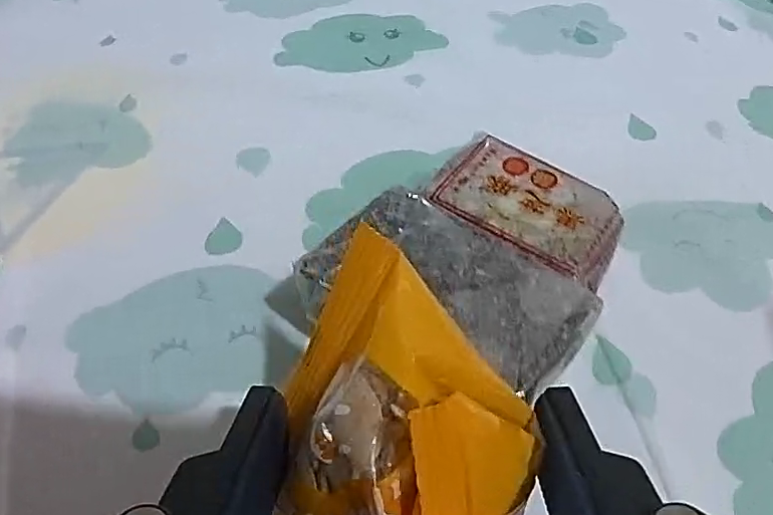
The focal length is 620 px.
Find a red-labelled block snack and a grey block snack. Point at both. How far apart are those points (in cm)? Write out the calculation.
Red-labelled block snack: pixel (525, 205), depth ≈ 15.5 cm
Grey block snack: pixel (476, 297), depth ≈ 13.4 cm
Difference in the image plane ≈ 2.6 cm
Depth difference = 15.5 - 13.4 = 2.1 cm
Total distance = √(difference in the image plane² + depth difference²) = √(2.6² + 2.1²) = 3.3 cm
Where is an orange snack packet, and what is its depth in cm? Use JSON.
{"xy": [408, 469], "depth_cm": 9.2}
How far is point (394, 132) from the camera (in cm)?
20.7
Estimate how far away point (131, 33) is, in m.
0.248
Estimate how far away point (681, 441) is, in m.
0.139
